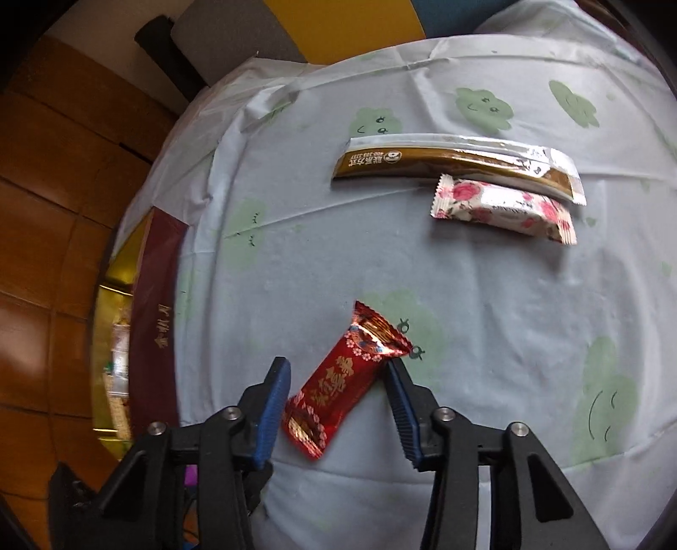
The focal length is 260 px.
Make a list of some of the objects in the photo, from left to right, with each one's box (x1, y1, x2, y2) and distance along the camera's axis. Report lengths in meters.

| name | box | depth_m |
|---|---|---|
| maroon gold box | [91, 207, 188, 458] | 0.157 |
| red candy wrapper | [282, 301, 412, 459] | 0.122 |
| brown stick packet | [333, 134, 586, 205] | 0.104 |
| floral candy wrapper | [431, 174, 577, 245] | 0.103 |

